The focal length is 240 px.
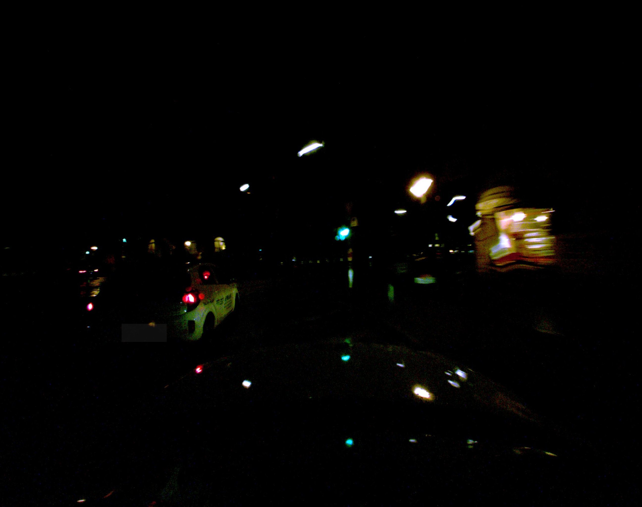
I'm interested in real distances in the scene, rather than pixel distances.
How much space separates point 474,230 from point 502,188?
2.19 meters

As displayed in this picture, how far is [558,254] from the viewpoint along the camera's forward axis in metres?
6.54

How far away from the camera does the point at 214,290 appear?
14.8ft

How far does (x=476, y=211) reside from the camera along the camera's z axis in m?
7.73

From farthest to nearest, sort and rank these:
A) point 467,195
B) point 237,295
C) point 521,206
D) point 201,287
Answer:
point 467,195 > point 521,206 > point 237,295 > point 201,287

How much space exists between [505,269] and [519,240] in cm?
102

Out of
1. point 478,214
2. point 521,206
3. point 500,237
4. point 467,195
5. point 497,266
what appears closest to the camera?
point 521,206

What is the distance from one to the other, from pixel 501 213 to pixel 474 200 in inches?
39.5

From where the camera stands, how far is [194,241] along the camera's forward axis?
32.8 metres

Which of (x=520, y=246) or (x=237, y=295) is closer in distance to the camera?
(x=237, y=295)

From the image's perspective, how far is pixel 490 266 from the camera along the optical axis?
8.46 m

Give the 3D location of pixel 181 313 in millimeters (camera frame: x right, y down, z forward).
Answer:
(-2039, 858, 3408)

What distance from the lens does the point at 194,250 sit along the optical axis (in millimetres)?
33107

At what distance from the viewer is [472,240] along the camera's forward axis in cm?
906

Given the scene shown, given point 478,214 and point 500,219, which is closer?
point 478,214

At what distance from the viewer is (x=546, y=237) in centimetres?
673

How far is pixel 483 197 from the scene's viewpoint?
300 inches

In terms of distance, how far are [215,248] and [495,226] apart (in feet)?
105

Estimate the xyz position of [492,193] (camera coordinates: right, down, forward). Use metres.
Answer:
(5.12, -1.76, 7.35)

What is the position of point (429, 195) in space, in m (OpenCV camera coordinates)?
(3.24, -1.74, 7.46)

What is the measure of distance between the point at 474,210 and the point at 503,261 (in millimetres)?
2224

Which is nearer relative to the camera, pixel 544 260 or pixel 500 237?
pixel 544 260

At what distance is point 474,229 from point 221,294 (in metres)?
8.96
